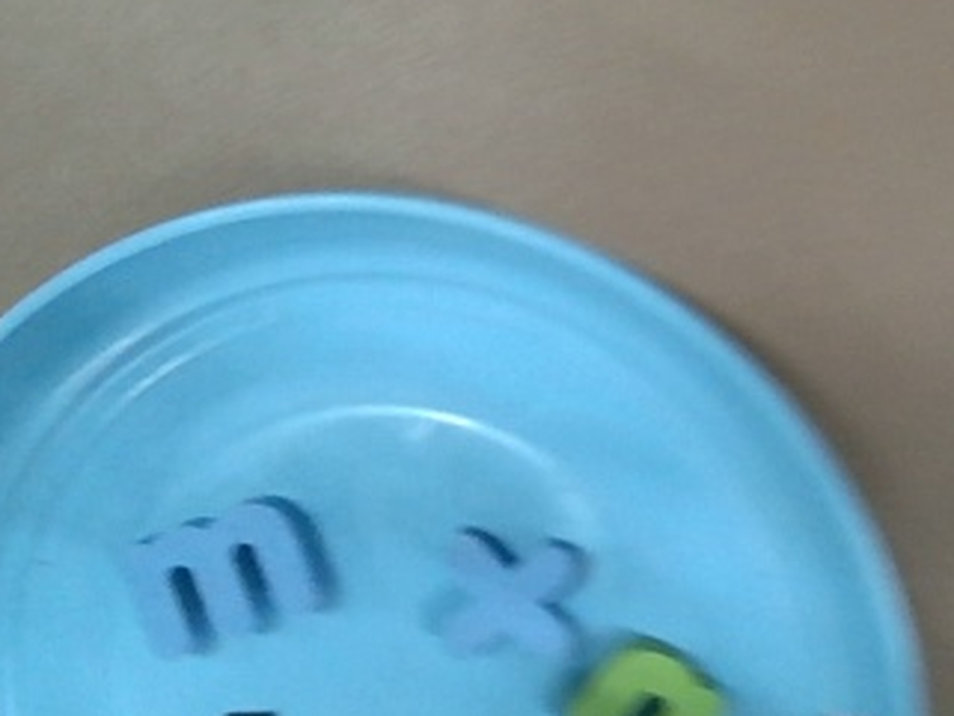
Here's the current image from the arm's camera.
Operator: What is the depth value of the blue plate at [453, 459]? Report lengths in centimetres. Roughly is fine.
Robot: roughly 22cm
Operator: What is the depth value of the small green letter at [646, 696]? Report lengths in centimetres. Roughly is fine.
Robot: roughly 22cm
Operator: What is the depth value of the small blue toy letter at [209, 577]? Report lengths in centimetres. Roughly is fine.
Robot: roughly 22cm
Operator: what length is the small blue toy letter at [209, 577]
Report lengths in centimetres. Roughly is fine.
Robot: roughly 4cm
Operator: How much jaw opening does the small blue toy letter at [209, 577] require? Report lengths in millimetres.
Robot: roughly 23mm
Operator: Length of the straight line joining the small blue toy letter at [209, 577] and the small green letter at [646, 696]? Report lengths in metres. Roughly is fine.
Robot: roughly 0.09m
